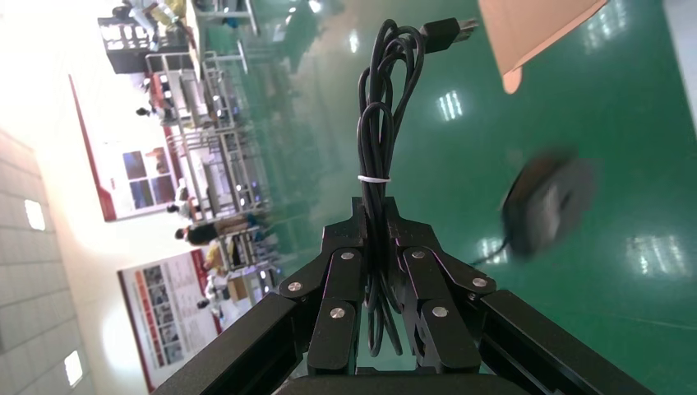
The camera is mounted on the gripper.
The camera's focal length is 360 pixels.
The spot at pixel (526, 126) sits 54.7 cm from the camera.
Relative to the camera, the spot at pixel (519, 287) sits at a depth of 63.2 cm.
Going straight from the spot at pixel (659, 40) to the spot at pixel (514, 69) covers 17.8 cm.
The distance from the camera to the spot at pixel (647, 254) is 42.9 cm.
From the lens, the spot at pixel (514, 69) is about 52.9 cm away.
Between the spot at pixel (55, 125) and the spot at pixel (659, 40), the one that comes first in depth is the spot at pixel (659, 40).
The camera is separated from the spot at pixel (98, 58) by 547.0 cm.
